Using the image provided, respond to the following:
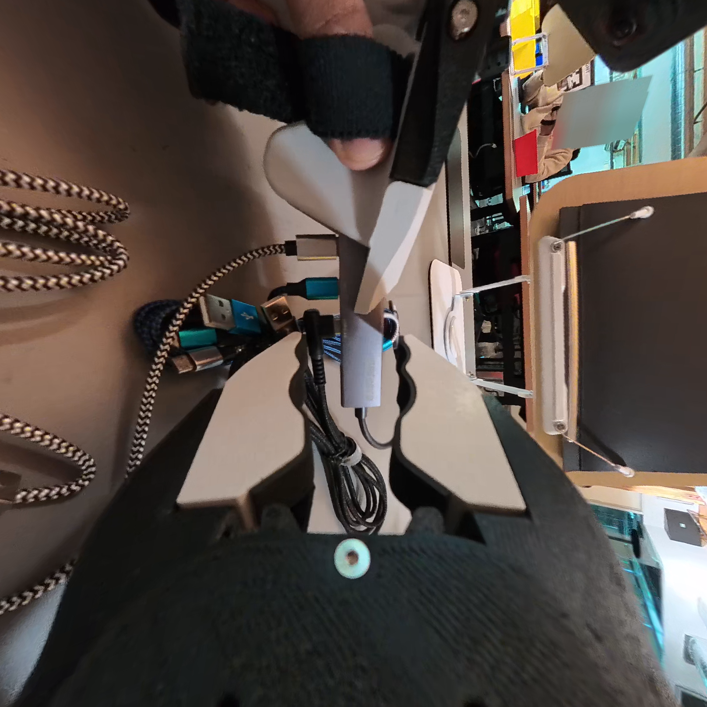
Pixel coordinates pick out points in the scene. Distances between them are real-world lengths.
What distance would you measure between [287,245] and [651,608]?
26.722ft

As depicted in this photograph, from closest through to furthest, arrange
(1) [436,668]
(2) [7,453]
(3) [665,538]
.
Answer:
(1) [436,668], (2) [7,453], (3) [665,538]

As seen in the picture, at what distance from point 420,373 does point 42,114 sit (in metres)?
0.15

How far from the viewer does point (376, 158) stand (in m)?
0.10

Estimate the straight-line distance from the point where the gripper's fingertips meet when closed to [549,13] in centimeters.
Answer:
226.8

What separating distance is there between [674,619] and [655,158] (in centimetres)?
720.1

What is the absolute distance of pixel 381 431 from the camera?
280 mm

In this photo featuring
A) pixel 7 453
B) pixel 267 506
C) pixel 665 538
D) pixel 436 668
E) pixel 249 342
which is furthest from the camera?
pixel 665 538

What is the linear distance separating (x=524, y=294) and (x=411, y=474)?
1.69 m

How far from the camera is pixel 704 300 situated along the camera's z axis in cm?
30.0

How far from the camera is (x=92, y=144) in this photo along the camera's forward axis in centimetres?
10.5

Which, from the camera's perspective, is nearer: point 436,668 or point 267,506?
point 436,668

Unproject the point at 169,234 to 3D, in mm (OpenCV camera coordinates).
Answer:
(-78, -51, 126)

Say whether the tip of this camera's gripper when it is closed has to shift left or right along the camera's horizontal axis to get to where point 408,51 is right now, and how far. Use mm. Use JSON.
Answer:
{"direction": "right", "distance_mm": 17}

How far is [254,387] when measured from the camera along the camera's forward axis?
9.4 centimetres

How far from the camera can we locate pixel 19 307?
9.0 centimetres

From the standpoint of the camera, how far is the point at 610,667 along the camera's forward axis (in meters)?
0.04

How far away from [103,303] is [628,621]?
0.16 metres

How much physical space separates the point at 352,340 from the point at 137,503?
0.10 m

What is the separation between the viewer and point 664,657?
462.9 cm

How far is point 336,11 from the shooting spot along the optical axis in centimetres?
7.7

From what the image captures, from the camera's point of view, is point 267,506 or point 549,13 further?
point 549,13

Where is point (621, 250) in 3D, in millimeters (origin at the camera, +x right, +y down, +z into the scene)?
(275, -106, 304)

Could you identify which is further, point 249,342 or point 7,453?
point 249,342

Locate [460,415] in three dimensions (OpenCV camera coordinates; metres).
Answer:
(0.031, 0.018, 0.086)

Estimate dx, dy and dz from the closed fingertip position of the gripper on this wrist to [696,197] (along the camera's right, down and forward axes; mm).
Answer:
(340, -147, 149)

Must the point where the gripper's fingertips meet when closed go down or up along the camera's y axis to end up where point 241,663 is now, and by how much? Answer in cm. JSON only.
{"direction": "down", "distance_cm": 4.9}
